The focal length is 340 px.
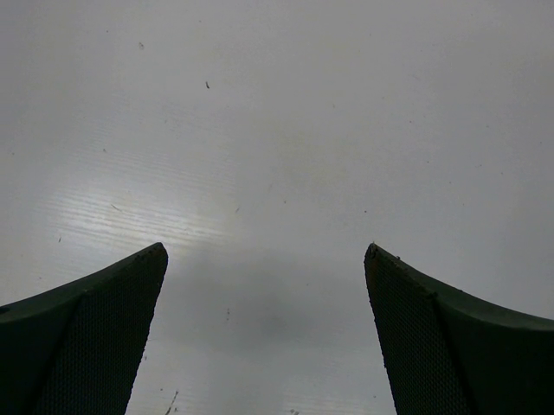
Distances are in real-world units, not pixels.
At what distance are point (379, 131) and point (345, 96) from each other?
57 mm

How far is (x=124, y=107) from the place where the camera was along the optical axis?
1.096 ft

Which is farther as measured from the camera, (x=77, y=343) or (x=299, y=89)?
(x=299, y=89)

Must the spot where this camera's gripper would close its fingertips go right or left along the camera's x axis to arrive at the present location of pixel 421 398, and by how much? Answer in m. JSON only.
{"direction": "right", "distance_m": 0.046}

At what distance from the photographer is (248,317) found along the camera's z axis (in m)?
0.337

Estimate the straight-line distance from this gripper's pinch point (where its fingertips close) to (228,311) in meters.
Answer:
0.206

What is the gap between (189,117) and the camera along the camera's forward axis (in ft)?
1.139

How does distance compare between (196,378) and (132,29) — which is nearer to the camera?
(196,378)

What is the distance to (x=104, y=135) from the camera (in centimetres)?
32.6

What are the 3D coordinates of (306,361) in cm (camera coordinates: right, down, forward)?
(3.0, 15.4, 34.5)

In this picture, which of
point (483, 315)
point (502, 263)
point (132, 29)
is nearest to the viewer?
point (483, 315)

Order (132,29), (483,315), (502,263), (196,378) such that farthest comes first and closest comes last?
(502,263), (132,29), (196,378), (483,315)

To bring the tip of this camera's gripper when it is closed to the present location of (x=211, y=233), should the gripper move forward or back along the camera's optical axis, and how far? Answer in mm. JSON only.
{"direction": "forward", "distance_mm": 189}

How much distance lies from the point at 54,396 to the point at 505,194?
0.493 metres

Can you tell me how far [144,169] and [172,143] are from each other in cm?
3.8

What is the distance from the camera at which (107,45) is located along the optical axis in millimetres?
337

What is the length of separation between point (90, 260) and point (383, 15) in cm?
43.1

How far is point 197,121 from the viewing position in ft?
1.144

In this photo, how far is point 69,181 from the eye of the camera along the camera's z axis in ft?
1.033

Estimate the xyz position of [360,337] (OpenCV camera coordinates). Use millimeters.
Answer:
(89, 136, 361)

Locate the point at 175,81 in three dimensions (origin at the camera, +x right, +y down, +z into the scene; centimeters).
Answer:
(-10.5, -13.3, 34.8)

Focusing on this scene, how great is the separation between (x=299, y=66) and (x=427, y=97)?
16.5 cm

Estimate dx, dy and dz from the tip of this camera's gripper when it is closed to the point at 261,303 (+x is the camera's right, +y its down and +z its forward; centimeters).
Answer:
(-0.9, 7.7, 19.2)

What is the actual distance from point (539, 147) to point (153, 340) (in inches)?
20.74

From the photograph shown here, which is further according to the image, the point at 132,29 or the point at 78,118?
the point at 132,29

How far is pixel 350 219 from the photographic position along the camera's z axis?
37.4 cm

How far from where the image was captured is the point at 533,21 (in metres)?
0.474
